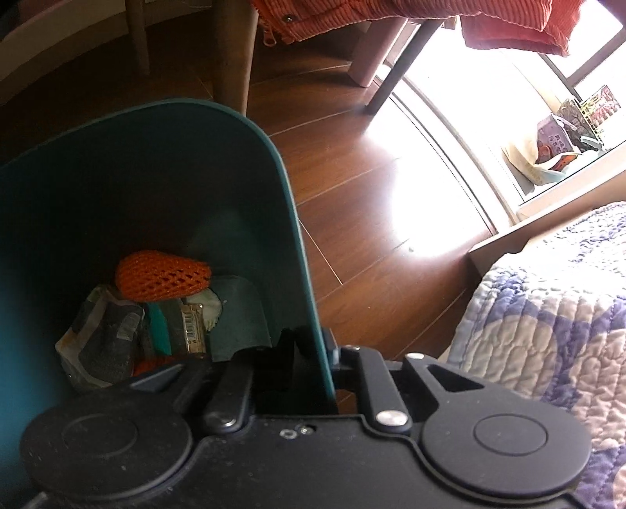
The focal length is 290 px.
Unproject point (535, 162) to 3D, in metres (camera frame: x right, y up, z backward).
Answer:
(0.712, 0.337, -0.655)

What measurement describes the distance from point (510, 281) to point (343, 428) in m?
0.21

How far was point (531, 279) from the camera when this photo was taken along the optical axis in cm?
18.1

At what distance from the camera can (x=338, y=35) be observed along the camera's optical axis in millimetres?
667

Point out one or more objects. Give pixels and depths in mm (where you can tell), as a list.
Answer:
- orange foam net (162,276)
- dark green trash bin (285,203)
- orange cloth (390,6)
- quilted bed (547,305): 149 mm
- wooden chair leg (232,54)

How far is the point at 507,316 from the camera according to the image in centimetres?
17.2

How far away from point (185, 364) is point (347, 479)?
57 millimetres

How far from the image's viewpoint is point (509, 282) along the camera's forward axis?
0.20 metres

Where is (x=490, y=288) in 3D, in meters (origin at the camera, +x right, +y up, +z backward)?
(0.151, -0.016, -0.205)

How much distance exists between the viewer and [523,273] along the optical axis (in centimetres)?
19.6

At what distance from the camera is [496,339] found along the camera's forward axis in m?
0.17

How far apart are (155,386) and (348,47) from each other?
949mm

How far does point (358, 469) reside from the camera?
43mm

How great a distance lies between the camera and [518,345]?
15.3cm
